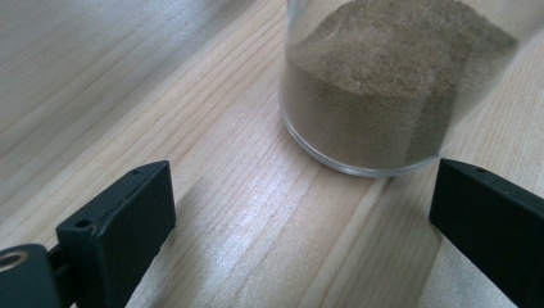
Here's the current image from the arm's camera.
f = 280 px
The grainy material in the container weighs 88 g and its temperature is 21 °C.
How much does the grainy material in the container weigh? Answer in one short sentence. The grainy material weighs 88 g.
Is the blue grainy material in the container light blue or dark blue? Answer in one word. Brown.
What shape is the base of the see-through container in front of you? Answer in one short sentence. The base of the container is round.
Is it the jar at (390,82) or the spot at (212,157) that's closer to the camera? jar at (390,82)
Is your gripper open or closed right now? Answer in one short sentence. My gripper is open.
